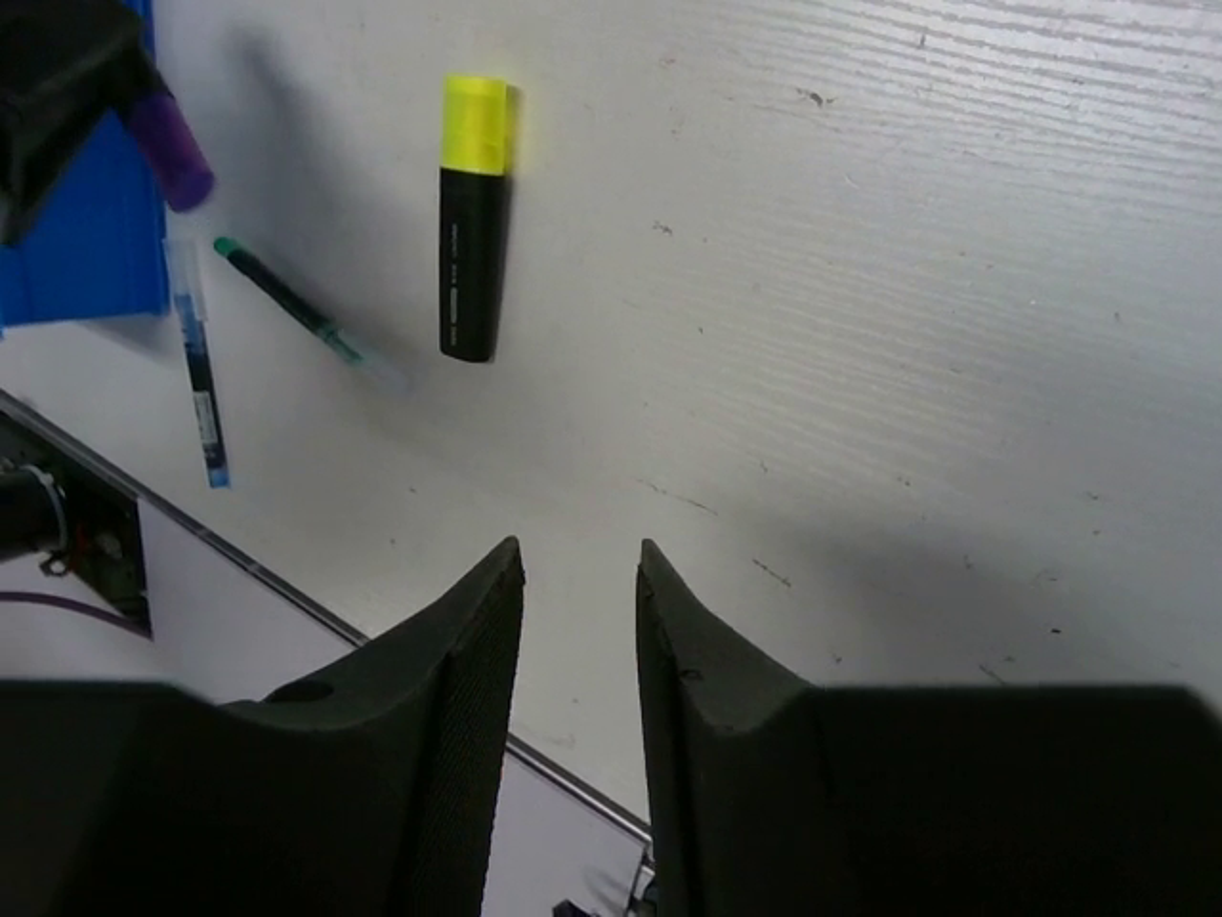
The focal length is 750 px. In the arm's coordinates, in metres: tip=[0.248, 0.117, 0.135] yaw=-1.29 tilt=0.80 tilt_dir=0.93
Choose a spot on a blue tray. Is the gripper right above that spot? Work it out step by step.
Blue tray: pixel (90, 262)
Spot straight below the gripper: (789, 434)
Error right in the image ≈ -0.363 m
Error up in the image ≈ 0.054 m
Image right, in the arm's axes = (cos(yaw), sin(yaw)) = (cos(-1.29), sin(-1.29)) = (0.277, -0.961)
Image up, in the arm's axes = (-sin(yaw), cos(yaw)) = (0.961, 0.277)
Move = error right × image right + error up × image up = -0.363 × (0.277, -0.961) + 0.054 × (0.961, 0.277) = (-0.049, 0.364) m
New position = tip + move = (0.248, 0.117) + (-0.049, 0.364) = (0.199, 0.481) m
Length of the move = √((-0.049)² + 0.364²) = 0.367 m
Lined up (within 0.02 m)? 0.367 ≥ 0.02, so no
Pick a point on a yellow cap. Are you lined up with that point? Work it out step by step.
Yellow cap: pixel (478, 109)
Spot straight below the gripper: (789, 434)
Error right in the image ≈ -0.117 m
Error up in the image ≈ 0.108 m
Image right, in the arm's axes = (cos(yaw), sin(yaw)) = (cos(-1.29), sin(-1.29)) = (0.277, -0.961)
Image up, in the arm's axes = (-sin(yaw), cos(yaw)) = (0.961, 0.277)
Move = error right × image right + error up × image up = -0.117 × (0.277, -0.961) + 0.108 × (0.961, 0.277) = (0.071, 0.142) m
New position = tip + move = (0.248, 0.117) + (0.071, 0.142) = (0.319, 0.259) m
Length of the move = √(0.071² + 0.142²) = 0.159 m
Lined up (within 0.02 m)? 0.159 ≥ 0.02, so no
